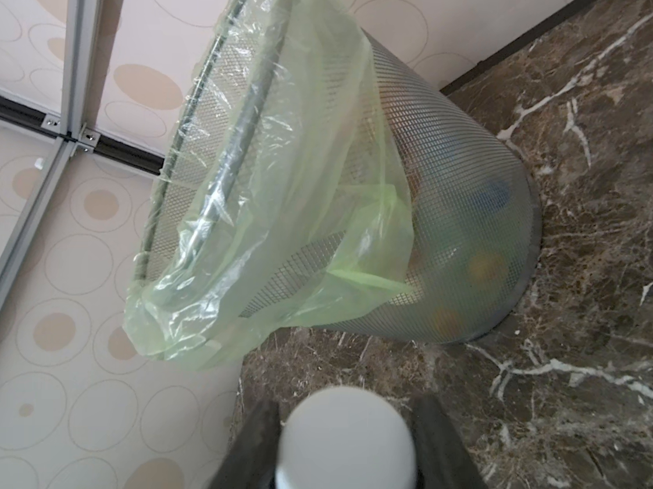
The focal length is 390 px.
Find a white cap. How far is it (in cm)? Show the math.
Location: (346, 473)
Opposite edges: (277, 467), (415, 467)
Size in pixels = 415 - 277 = 138 px
Physical size ≈ 2.6 cm
Distance from the camera = focal length × physical size / size in pixels = 390 × 2.6 / 138 = 7.3 cm
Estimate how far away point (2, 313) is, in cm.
63.2
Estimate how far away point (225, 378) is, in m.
0.81
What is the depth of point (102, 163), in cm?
78.4
